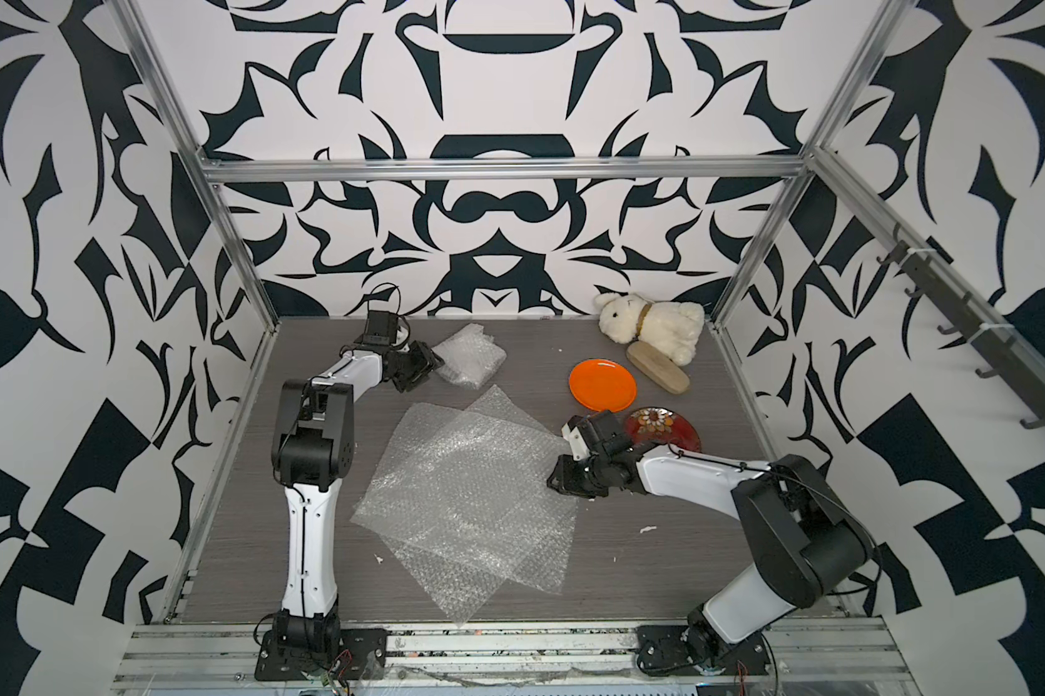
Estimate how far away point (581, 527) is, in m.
0.890
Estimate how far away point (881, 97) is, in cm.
78.7
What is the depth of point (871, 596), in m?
0.813
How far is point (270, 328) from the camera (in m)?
1.255
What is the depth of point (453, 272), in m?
1.166
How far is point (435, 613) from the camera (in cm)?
80.2
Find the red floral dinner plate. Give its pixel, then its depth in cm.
(649, 423), 103.0 cm
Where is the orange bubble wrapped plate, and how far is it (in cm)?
(603, 385), 108.8 cm
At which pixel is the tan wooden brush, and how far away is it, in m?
(659, 368), 1.092 m
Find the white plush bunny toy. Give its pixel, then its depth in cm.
(672, 328), 109.3 cm
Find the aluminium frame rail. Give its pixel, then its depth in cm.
(590, 162), 96.3 cm
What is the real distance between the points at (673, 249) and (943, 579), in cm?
76.1
